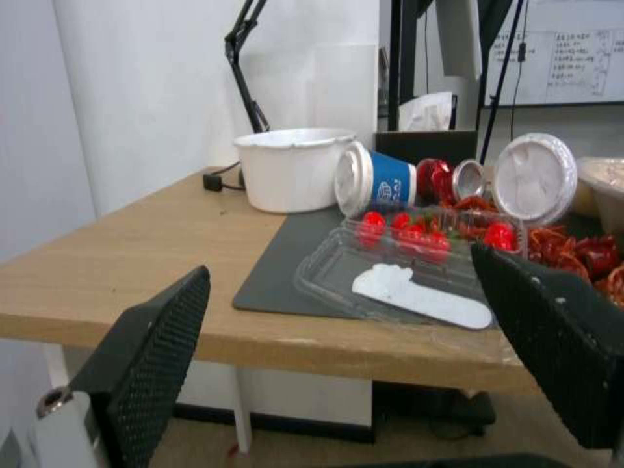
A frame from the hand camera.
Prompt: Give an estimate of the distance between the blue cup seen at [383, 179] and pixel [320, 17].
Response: 46.6 centimetres.

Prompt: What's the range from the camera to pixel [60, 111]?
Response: 87.6 centimetres.

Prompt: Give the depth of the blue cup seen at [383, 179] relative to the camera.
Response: 47.5 centimetres.

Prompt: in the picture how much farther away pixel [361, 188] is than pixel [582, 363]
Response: 38.6 centimetres.

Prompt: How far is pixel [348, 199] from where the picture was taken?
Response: 47.6 centimetres.

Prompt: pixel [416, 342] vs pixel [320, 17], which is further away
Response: Pixel [320, 17].

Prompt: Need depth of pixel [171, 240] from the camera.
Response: 45.0 centimetres.

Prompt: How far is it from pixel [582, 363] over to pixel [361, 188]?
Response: 39.3 centimetres.

